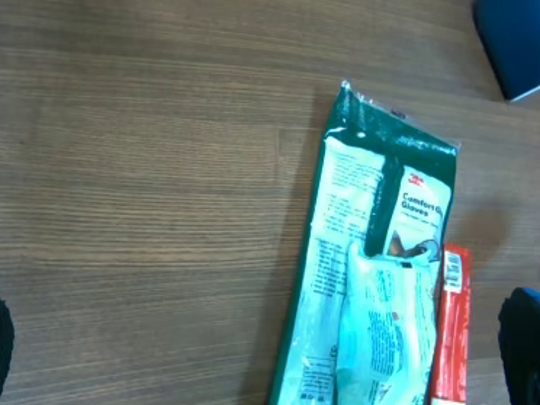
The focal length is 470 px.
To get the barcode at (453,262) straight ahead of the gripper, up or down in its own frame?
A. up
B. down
B
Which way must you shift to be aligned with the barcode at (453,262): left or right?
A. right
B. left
A
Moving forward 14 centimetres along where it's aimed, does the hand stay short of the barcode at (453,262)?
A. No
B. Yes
B
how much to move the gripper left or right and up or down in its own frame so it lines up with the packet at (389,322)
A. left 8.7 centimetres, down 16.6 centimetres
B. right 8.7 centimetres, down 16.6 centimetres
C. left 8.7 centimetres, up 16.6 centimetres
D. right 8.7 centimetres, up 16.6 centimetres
B
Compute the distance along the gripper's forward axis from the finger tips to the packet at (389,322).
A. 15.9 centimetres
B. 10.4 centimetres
A
